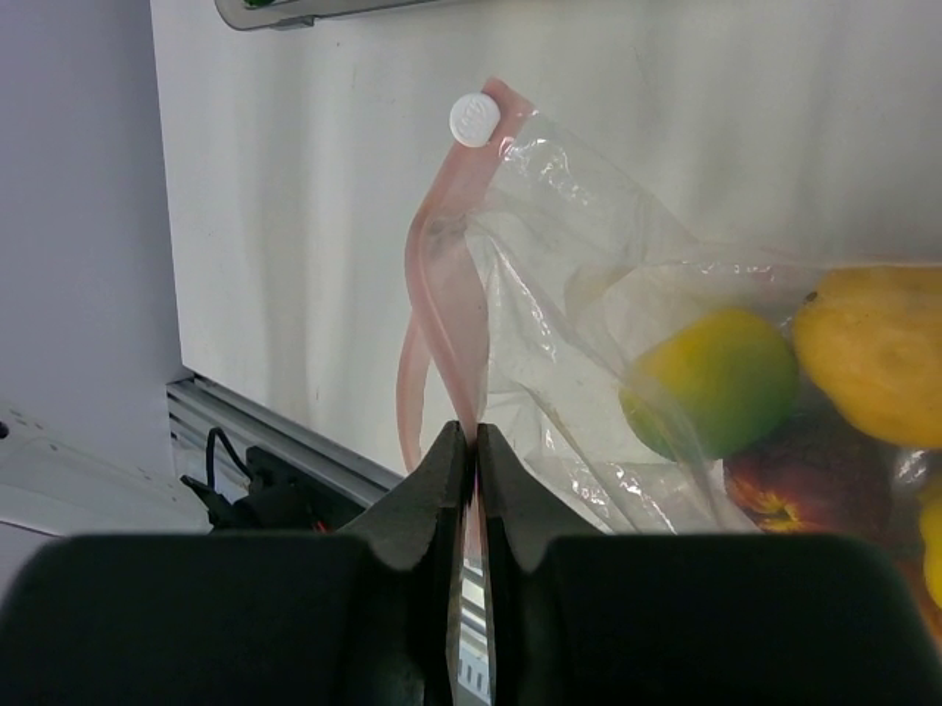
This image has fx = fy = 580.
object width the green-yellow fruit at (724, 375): 3.2 inches
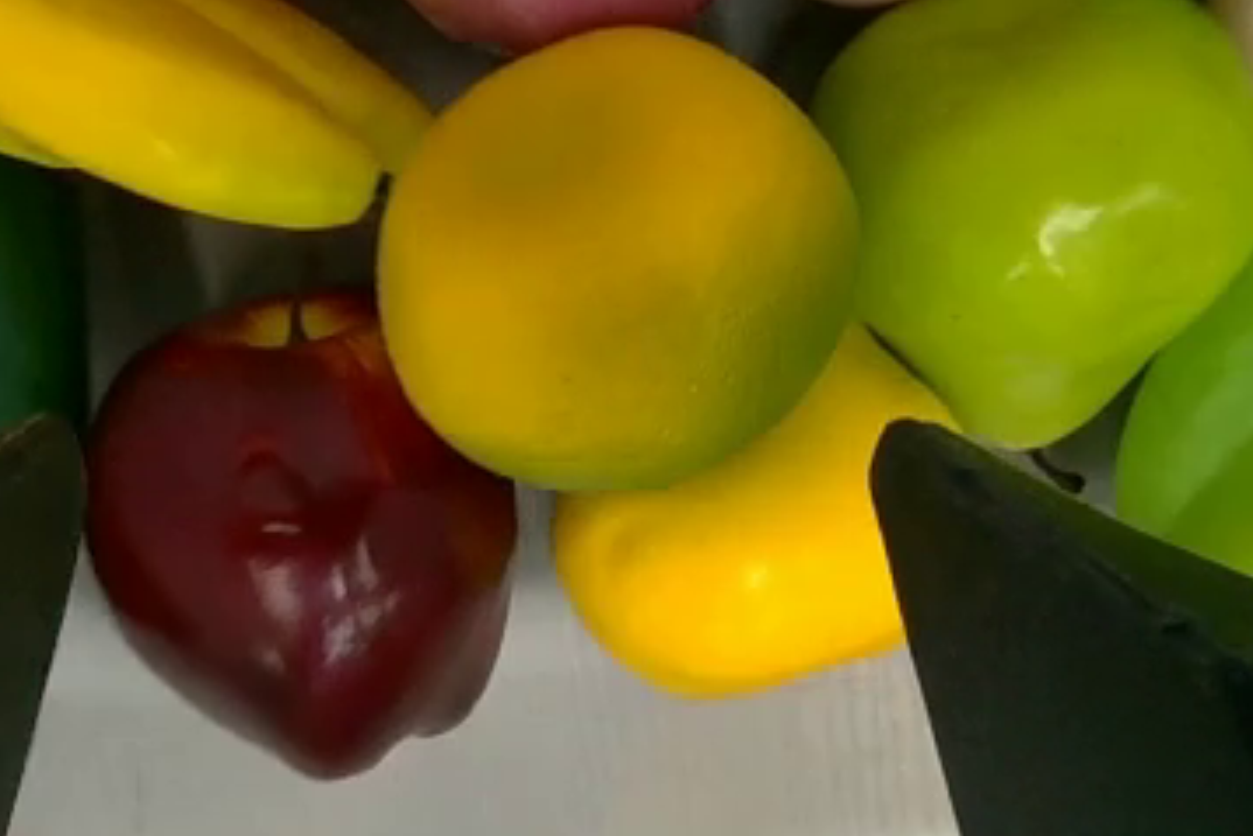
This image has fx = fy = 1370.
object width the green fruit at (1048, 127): 2.9 inches
